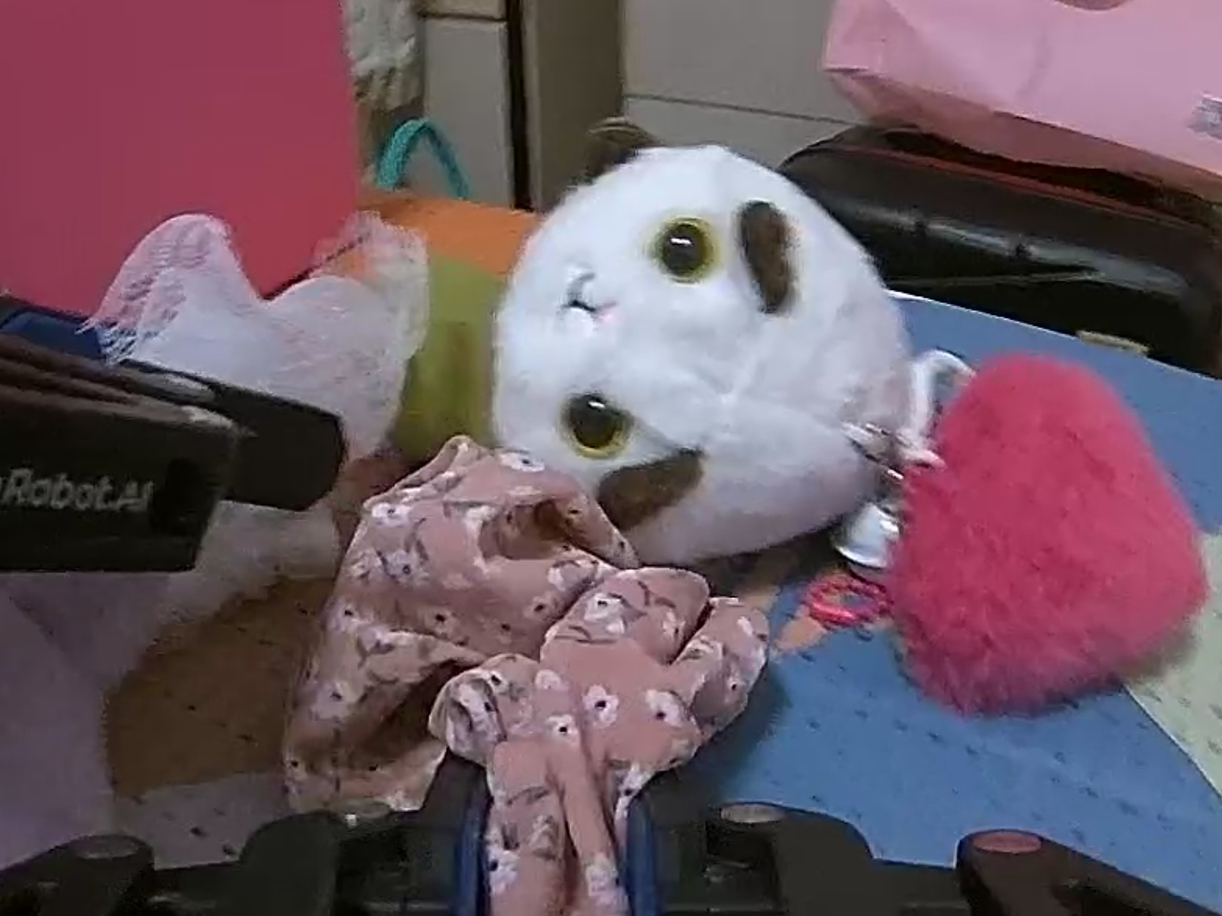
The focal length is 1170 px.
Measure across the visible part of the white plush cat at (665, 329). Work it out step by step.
True span ≈ 7.6 cm
Edge pixels: (537, 228), (873, 492)
Apparent span = sqrt((873 - 537)^2 + (492 - 228)^2) = 427 px
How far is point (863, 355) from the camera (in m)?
0.19
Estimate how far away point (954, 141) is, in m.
0.80
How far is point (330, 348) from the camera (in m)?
0.19
